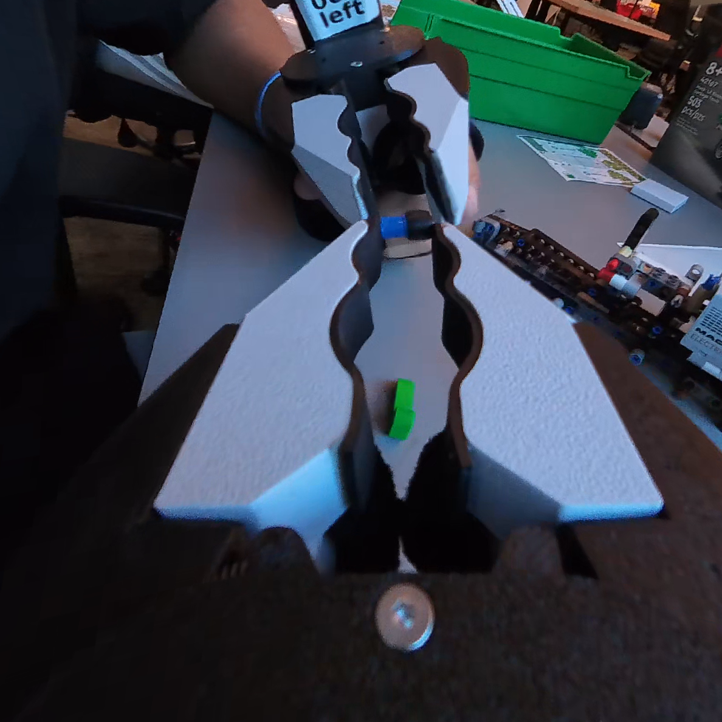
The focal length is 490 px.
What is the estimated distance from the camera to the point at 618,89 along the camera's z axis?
0.526m

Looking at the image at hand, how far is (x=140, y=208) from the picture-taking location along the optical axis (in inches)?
14.96

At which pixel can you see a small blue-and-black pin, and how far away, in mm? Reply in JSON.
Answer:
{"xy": [396, 225], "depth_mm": 140}

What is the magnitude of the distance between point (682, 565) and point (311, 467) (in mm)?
48

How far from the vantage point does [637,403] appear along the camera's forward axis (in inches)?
2.99

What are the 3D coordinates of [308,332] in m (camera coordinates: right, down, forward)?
(-0.009, -0.007, 0.095)

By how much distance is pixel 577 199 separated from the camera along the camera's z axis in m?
0.444

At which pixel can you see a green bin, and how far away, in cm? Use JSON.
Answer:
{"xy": [524, 68], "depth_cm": 50.4}

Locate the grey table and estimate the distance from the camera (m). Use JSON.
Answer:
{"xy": [555, 194], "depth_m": 0.440}

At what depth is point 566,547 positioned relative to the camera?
0.213 feet

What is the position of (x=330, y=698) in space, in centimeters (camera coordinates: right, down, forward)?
(-0.2, 2.9, 5.1)

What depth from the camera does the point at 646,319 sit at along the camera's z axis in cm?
26.7

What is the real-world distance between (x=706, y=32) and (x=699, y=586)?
4.139 ft

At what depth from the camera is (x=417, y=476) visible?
20.5cm

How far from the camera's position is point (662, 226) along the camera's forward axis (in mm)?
436

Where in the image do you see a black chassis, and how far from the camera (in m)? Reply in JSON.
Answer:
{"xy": [543, 264], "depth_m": 0.308}

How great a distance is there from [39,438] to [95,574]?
243 mm
